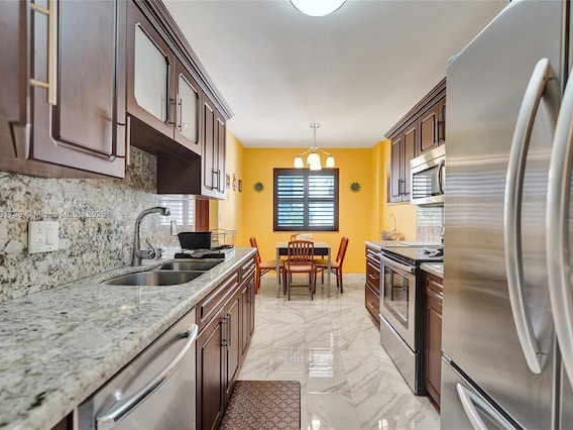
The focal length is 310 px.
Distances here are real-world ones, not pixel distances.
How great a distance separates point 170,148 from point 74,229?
81 centimetres

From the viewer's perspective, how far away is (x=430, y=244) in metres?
3.23

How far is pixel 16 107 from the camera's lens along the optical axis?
746 millimetres

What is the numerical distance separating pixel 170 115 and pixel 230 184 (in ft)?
10.1

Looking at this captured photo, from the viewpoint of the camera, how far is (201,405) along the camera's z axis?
52.8 inches

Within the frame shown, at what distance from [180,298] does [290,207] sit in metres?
4.98

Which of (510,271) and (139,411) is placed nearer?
(510,271)

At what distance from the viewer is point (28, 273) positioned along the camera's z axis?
120cm

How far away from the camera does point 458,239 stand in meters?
1.00

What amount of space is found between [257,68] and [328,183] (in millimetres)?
3590

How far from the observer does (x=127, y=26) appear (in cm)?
127

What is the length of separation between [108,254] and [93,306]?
767 mm

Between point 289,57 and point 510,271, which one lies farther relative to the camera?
point 289,57

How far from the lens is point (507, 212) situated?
679mm

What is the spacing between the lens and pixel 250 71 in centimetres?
276

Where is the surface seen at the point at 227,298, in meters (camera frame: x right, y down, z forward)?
(-0.35, 0.49, 1.83)

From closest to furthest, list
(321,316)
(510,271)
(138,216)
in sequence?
(510,271)
(138,216)
(321,316)

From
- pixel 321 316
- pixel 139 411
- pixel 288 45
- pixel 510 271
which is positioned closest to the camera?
pixel 510 271

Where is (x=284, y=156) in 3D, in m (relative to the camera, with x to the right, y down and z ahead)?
(-0.02, -1.14, 6.01)

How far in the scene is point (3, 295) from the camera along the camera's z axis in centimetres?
110

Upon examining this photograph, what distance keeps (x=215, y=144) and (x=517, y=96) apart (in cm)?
230

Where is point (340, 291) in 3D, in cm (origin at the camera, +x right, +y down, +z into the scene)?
(87, 121, 483)

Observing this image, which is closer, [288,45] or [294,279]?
[288,45]
